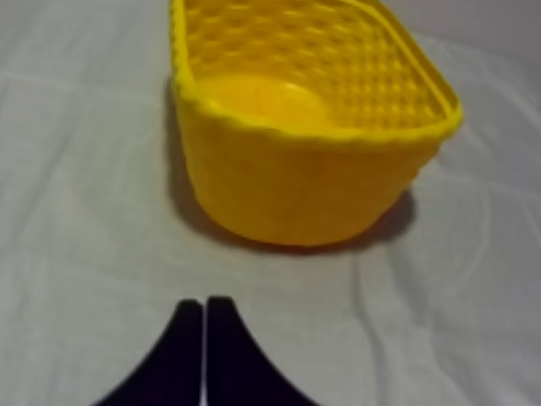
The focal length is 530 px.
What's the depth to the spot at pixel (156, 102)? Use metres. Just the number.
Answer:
0.430
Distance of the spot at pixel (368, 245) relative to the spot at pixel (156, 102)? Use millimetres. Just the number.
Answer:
209
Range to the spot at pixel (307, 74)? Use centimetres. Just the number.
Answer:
47.4
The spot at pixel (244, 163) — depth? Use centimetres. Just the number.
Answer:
27.9
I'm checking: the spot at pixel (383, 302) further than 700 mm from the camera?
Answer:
No.
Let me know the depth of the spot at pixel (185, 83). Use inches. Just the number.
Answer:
10.6
